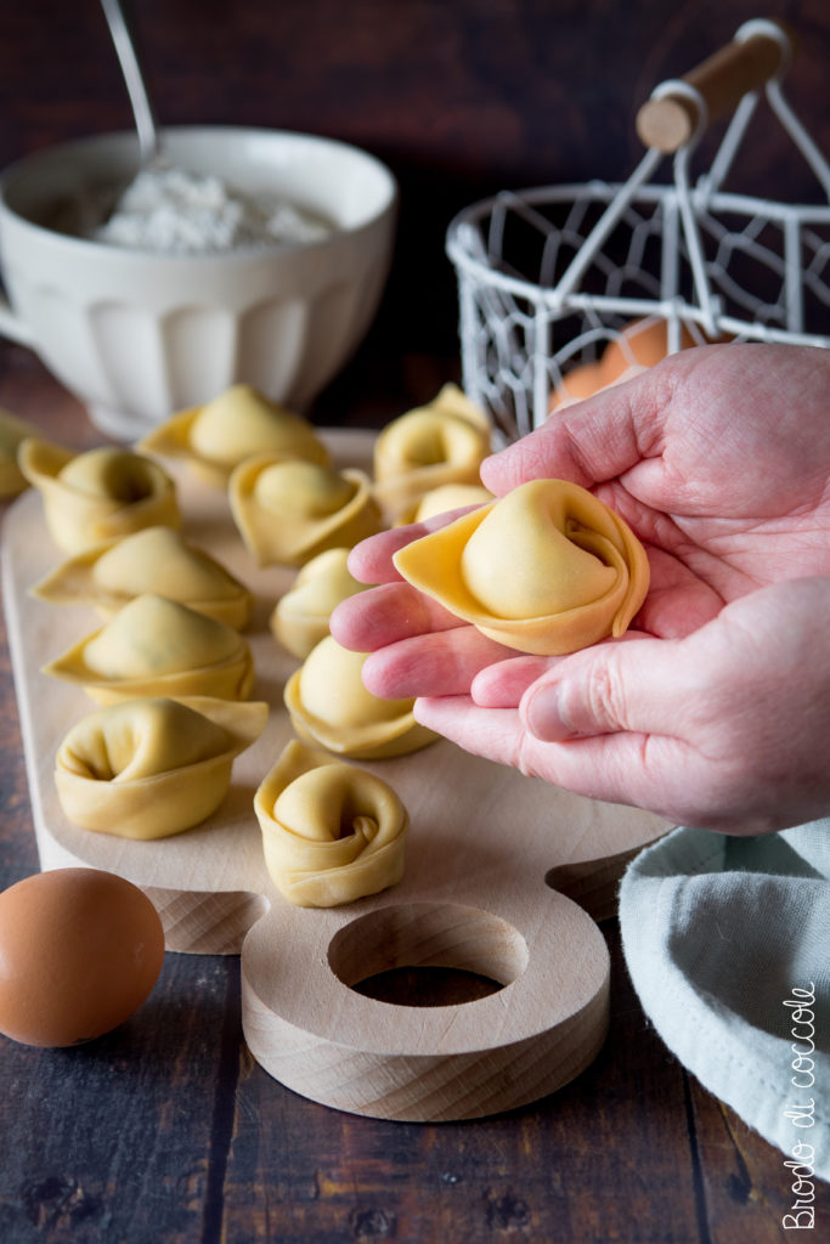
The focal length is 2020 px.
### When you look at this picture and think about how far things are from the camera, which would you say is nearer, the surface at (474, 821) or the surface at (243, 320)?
surface at (474, 821)

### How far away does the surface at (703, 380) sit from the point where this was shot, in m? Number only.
0.485

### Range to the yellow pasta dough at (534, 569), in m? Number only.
0.458

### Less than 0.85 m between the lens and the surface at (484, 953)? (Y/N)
Y

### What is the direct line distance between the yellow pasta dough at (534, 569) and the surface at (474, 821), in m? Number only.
0.068

